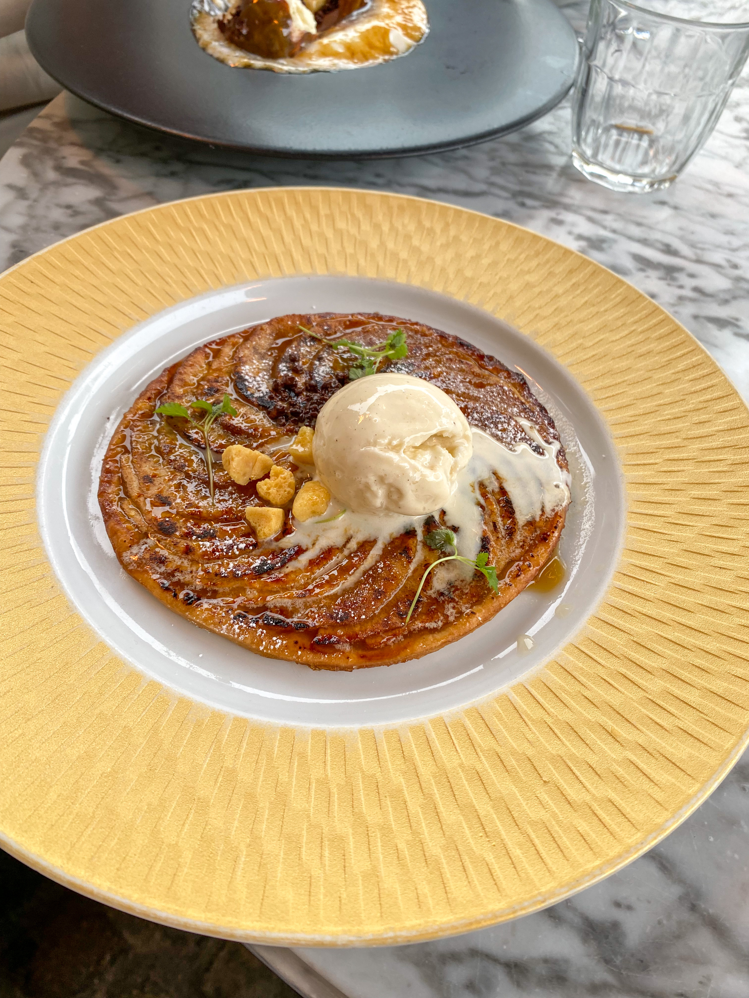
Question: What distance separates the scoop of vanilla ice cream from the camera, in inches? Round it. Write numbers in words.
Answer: eleven inches

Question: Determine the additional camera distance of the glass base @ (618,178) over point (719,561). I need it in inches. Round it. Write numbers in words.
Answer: seven inches

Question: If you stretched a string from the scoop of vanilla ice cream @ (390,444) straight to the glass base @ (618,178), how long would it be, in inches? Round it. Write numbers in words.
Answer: ten inches

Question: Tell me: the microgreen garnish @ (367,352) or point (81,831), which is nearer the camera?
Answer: point (81,831)

